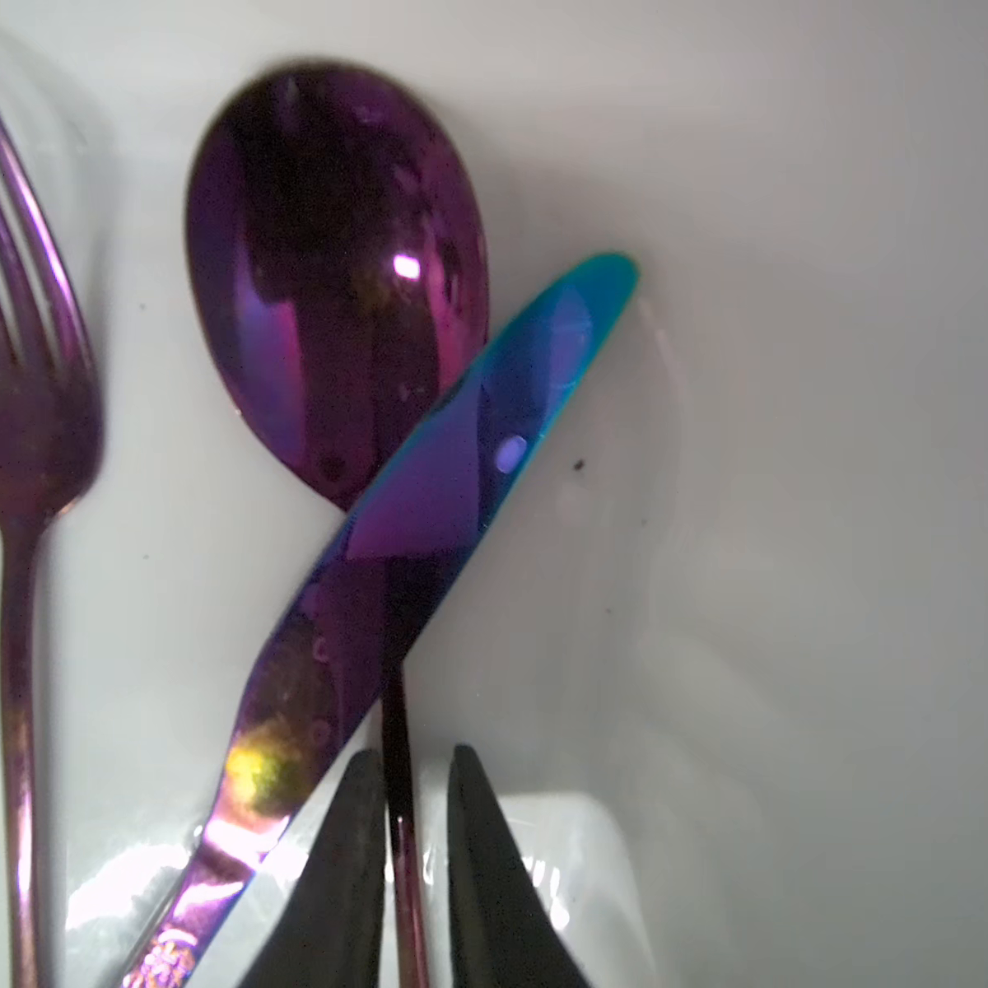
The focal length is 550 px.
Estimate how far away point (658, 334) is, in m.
0.09
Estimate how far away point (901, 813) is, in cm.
9.9
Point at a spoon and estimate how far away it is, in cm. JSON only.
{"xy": [334, 238], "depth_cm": 7.2}
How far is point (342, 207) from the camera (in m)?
0.07
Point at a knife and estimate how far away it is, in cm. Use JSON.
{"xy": [279, 725], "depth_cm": 8.6}
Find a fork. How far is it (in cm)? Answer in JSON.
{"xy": [27, 389], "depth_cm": 8.3}
